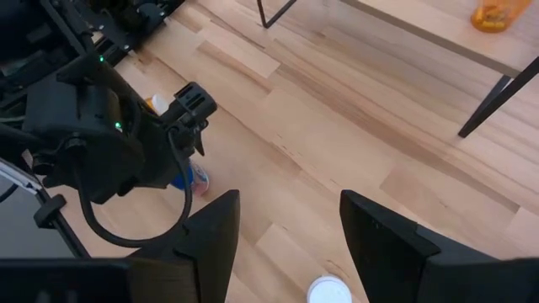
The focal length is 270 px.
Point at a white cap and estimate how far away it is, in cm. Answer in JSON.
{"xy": [328, 289], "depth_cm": 27.9}
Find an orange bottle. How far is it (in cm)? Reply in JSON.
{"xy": [489, 21], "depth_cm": 28.6}
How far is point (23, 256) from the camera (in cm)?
47.0
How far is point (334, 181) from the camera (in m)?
0.415
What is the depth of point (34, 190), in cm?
51.1
